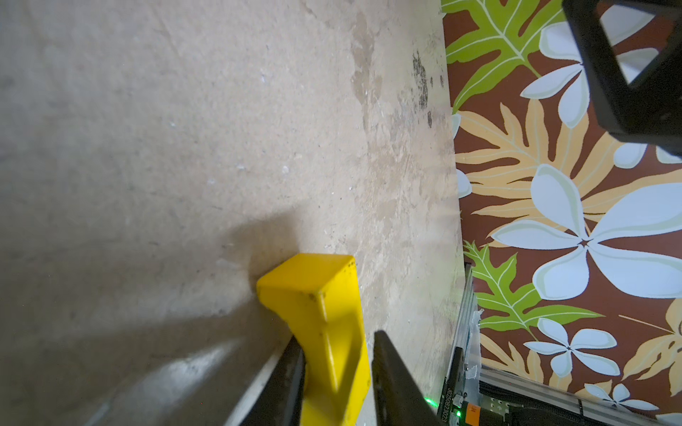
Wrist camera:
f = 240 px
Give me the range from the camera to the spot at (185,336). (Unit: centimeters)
7.3
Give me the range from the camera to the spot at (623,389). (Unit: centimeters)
47.0
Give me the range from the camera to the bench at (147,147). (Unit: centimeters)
6.6
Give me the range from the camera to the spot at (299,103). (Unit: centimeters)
11.4
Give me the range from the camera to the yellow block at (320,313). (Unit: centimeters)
7.4
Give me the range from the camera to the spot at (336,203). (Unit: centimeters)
13.7
